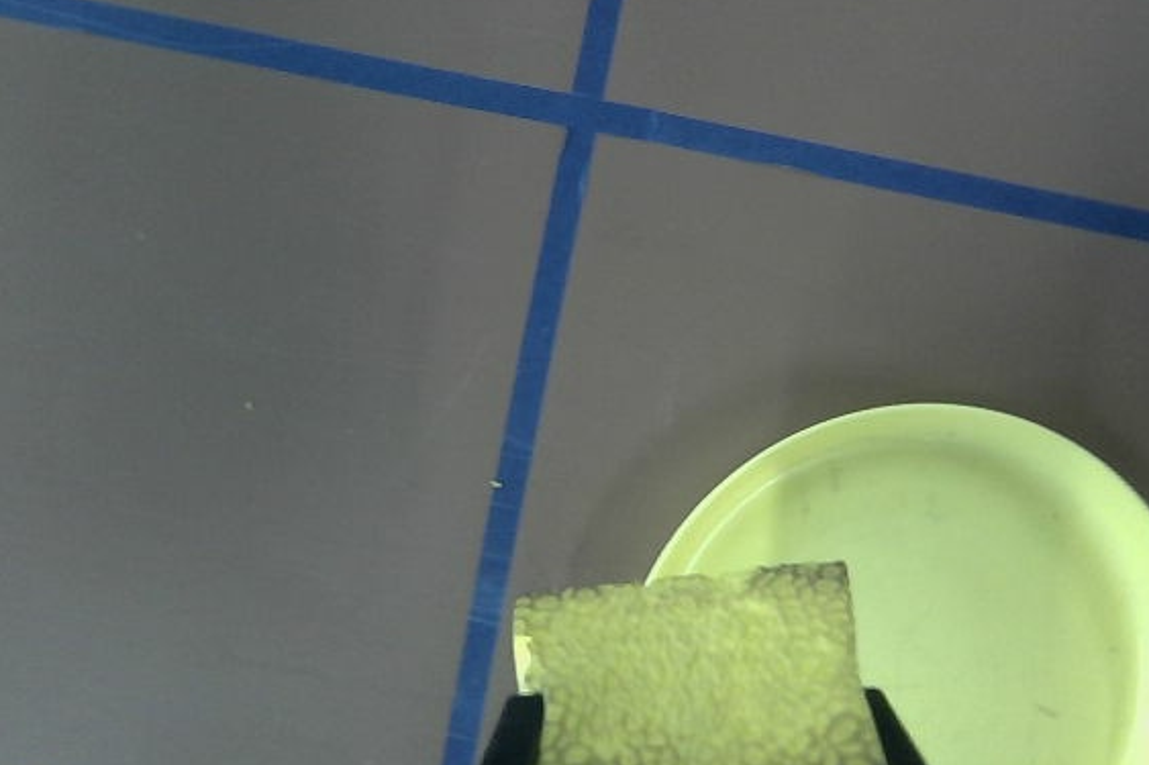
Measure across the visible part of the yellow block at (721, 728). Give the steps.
True size ≈ 5.0 cm
Edge pixels: (537, 737), (873, 722)
Apparent size = √((873 − 537)² + (737 − 722)²) = 336 px
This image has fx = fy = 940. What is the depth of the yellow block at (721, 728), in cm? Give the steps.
Depth = focal length × true size / apparent size = 940 × 5.0 / 336 = 14.0 cm
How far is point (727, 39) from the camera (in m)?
0.296
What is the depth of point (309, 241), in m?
0.291
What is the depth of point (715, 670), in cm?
15.0
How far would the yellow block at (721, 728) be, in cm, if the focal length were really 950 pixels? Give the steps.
Depth = focal length × true size / apparent size = 950 × 5.0 / 336 = 14.1 cm
